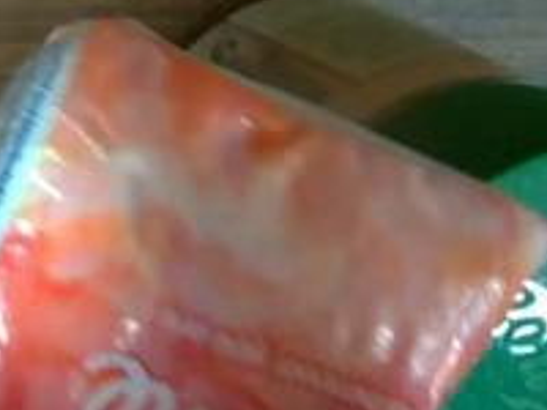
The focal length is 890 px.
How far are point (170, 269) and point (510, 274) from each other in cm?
2.9

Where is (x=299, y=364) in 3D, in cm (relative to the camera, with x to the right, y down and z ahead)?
(0.2, 1.3, 7.6)

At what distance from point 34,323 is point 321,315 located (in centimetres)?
2.4

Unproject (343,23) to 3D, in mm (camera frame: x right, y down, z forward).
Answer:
(12, -33, 163)

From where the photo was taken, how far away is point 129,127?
0.236 ft

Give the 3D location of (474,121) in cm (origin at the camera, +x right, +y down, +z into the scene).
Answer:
(2.7, -1.1, 12.8)

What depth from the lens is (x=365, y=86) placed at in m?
0.140

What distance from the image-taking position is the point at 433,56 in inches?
5.74

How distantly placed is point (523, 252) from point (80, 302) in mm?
38

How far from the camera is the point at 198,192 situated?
73 mm

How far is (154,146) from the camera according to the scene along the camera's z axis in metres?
0.072

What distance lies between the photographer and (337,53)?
15.1 centimetres

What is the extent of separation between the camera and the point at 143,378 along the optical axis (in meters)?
0.073

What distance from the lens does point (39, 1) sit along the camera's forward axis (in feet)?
0.539

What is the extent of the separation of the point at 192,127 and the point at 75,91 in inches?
0.40

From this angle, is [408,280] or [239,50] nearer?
[408,280]

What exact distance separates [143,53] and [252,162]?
0.042 feet

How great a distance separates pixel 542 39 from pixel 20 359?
0.181m

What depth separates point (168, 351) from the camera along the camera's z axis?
7.3 centimetres
